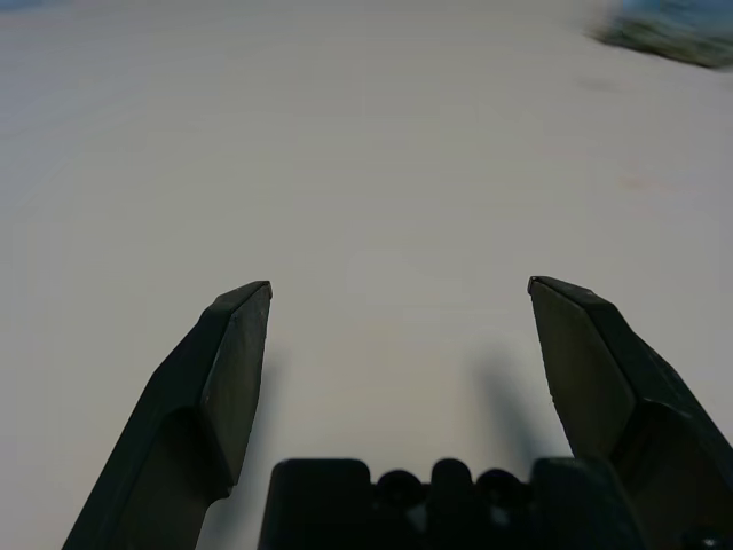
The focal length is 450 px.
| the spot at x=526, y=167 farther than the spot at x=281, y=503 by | 18.5cm |
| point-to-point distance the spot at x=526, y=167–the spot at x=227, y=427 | 21.2cm |
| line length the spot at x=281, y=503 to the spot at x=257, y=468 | 9.5cm |
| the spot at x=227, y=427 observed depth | 8.9cm |
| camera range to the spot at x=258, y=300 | 11.6cm |
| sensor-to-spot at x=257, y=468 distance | 14.5cm |
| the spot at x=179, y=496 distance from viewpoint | 7.8cm |
